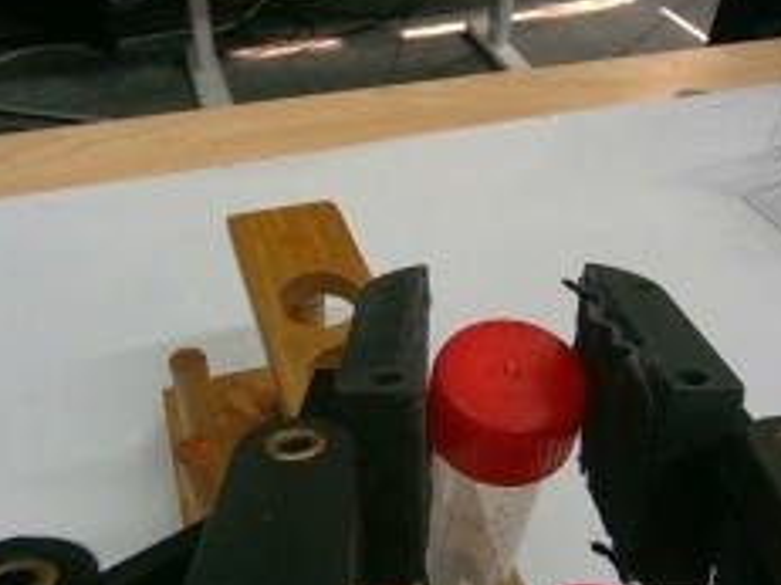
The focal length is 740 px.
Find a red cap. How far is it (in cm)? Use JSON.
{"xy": [508, 373], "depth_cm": 9.4}
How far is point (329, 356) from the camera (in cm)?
19.2
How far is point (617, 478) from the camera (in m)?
0.09
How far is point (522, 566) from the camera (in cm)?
24.3
